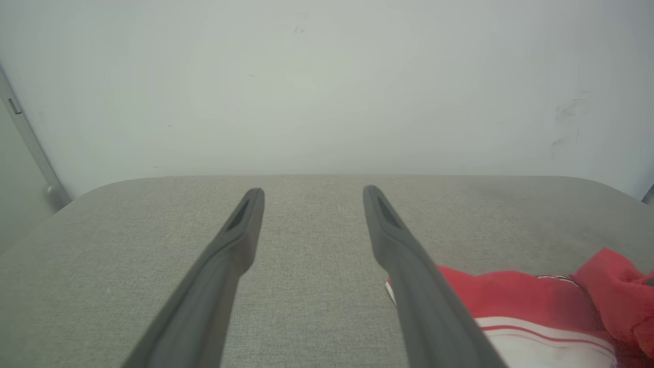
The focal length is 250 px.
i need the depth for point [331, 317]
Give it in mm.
238 millimetres.
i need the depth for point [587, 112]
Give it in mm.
660 millimetres.
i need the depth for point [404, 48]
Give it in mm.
559 millimetres.
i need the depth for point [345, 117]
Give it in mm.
624 millimetres.
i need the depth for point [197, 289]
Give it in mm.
59 millimetres.
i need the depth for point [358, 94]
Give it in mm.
599 millimetres.
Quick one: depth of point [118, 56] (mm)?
527 millimetres.
